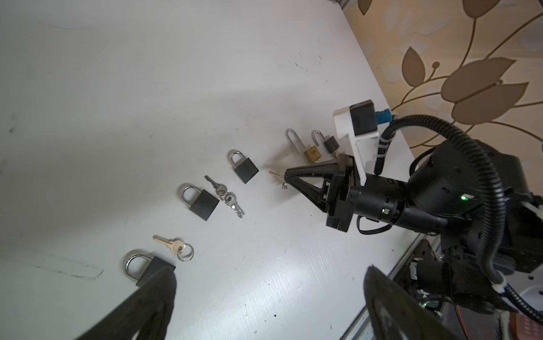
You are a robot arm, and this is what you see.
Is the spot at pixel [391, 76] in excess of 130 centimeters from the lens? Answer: No
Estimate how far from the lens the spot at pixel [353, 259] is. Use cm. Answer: Roughly 37.2 centimeters from the viewpoint.
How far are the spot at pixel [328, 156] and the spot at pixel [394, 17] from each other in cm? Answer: That's roughly 52.5 centimeters.
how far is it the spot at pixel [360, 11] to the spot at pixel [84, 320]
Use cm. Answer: approx 95.6 centimeters
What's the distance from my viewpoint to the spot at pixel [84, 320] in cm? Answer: Maybe 19.2 centimeters.
